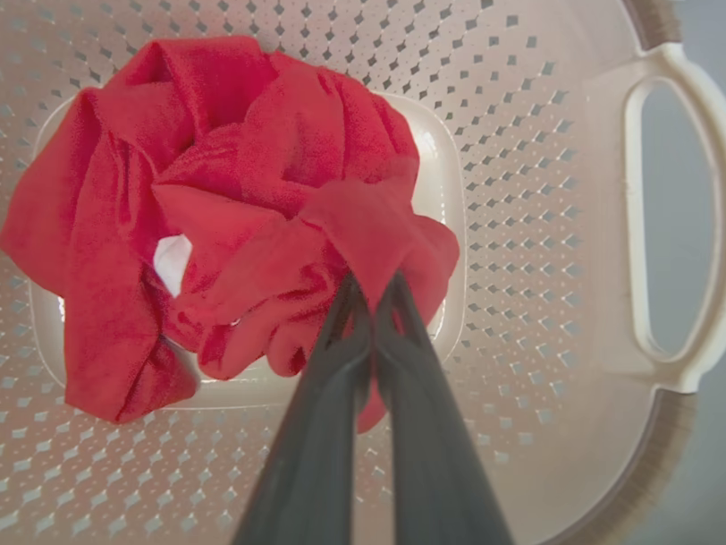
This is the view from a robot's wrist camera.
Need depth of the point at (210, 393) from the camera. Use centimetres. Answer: about 26.6 cm
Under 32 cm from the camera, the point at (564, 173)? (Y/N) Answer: Y
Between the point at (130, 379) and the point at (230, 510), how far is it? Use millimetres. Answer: about 78 mm
